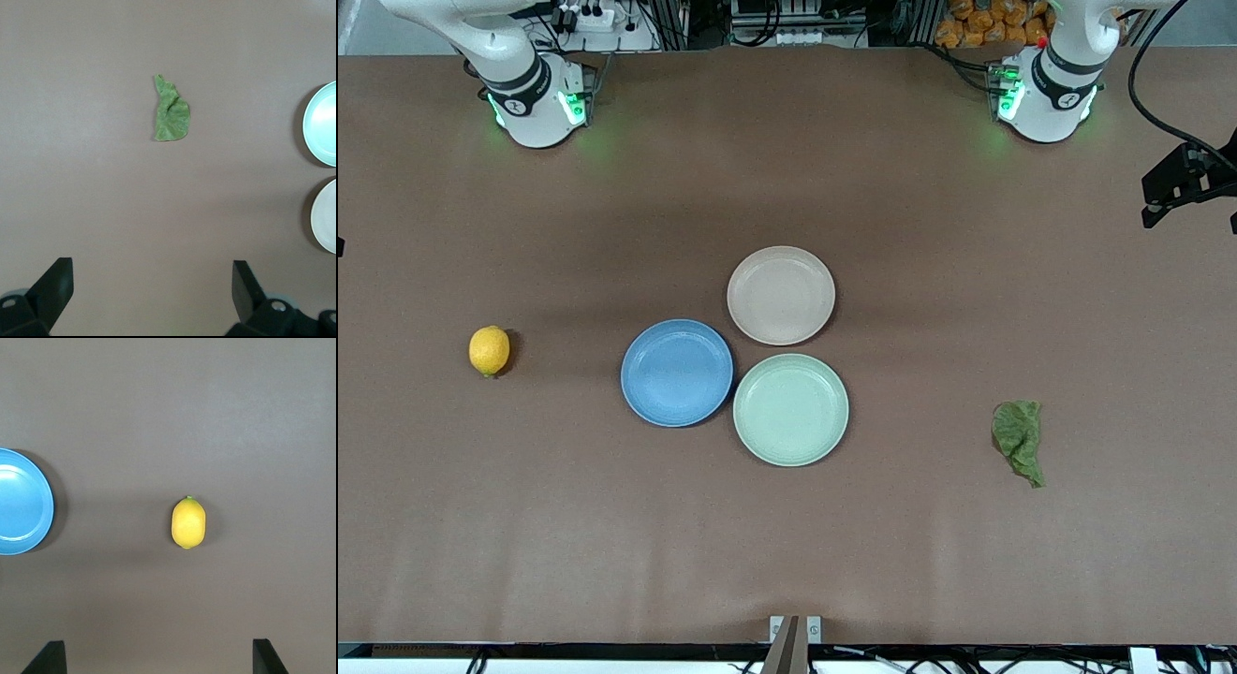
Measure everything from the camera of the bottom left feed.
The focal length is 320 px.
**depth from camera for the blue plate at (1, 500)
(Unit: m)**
0.59 m from the camera.

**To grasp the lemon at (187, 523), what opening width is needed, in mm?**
Just about 59 mm.

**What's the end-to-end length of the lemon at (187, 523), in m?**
It comes to about 0.09 m.

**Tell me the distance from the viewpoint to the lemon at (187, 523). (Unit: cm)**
53 cm, roughly.

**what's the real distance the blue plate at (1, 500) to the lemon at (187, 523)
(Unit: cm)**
About 36 cm.

